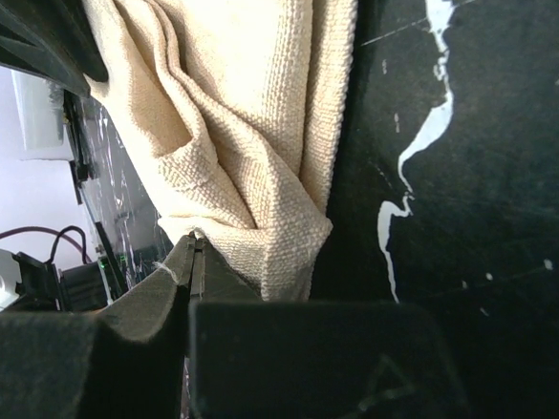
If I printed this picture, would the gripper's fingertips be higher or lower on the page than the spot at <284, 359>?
Higher
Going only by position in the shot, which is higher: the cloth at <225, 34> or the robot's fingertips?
The cloth at <225, 34>
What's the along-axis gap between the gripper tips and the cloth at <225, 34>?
1.3 centimetres
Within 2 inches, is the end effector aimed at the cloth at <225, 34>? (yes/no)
No
